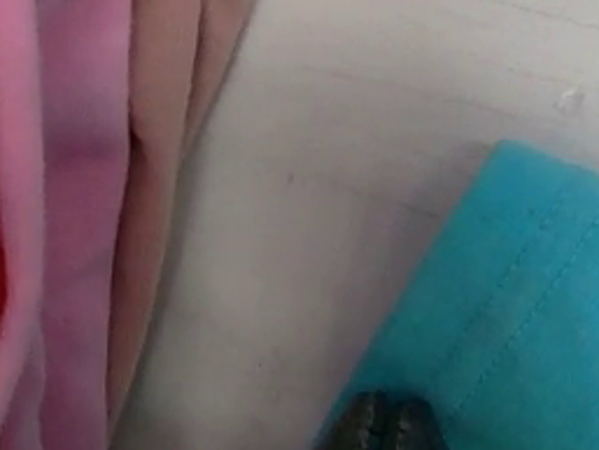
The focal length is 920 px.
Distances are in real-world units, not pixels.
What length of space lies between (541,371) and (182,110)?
0.234 ft

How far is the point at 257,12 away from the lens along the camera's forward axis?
16.5 cm

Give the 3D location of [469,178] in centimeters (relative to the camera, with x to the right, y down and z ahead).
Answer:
(2.8, -0.8, 15.1)

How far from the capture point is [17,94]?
11.1 centimetres

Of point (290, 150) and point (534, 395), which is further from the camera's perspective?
point (290, 150)

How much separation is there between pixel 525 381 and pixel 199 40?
77 mm

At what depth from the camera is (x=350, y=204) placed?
15.7 cm

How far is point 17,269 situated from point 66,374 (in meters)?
0.036

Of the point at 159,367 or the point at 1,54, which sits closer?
the point at 1,54

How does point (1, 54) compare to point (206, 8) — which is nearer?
point (1, 54)

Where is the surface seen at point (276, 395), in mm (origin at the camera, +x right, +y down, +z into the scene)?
(-4, 30, 160)

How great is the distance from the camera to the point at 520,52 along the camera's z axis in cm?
14.9

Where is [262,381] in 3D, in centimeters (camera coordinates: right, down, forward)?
(-0.6, 2.7, 16.1)

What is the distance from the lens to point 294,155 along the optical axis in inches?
6.33

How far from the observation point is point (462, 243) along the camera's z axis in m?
0.146

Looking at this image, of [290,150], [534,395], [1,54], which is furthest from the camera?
[290,150]

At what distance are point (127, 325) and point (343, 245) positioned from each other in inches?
1.50

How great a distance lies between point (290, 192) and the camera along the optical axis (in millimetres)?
161

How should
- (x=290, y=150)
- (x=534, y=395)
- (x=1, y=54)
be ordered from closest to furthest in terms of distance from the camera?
(x=1, y=54) < (x=534, y=395) < (x=290, y=150)

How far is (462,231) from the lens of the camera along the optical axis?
0.481 ft

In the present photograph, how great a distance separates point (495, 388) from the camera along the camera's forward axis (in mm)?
142

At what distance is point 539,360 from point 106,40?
3.17 inches
